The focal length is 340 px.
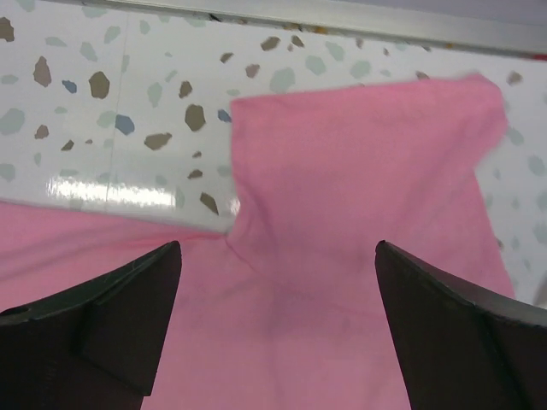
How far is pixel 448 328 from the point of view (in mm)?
85

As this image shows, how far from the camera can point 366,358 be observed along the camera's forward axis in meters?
0.237

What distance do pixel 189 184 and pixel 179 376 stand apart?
134 mm

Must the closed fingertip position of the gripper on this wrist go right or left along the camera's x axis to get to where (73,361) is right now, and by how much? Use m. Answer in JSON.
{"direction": "left", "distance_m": 0.044}

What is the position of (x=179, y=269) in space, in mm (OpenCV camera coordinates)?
(-45, 26, 149)

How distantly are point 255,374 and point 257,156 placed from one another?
0.153m

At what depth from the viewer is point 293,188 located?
23.5cm

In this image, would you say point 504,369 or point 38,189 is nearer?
point 504,369

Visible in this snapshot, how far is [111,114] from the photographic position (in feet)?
0.762

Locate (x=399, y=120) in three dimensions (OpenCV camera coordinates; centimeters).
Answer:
(8.4, -6.3, 23.7)

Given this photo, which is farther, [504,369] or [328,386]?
[328,386]

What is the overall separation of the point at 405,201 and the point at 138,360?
195 millimetres

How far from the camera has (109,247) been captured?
0.233 metres

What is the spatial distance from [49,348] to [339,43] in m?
0.240

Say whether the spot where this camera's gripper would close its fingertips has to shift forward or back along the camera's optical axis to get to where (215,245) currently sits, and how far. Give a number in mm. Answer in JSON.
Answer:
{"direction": "forward", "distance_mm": 85}

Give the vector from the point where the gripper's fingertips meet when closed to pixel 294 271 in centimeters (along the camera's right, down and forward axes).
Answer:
(1.1, 2.5, 8.6)

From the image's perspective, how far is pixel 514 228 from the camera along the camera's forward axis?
23.9 cm

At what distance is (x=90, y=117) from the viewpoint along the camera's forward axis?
0.232 meters

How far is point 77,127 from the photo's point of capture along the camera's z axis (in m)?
0.232

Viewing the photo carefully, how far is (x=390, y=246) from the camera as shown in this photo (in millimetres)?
134

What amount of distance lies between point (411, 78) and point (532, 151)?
103mm

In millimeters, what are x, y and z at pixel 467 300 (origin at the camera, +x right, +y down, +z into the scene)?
(46, 22, 82)

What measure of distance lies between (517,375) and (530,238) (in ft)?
0.737

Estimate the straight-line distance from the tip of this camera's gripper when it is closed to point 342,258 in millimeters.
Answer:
99
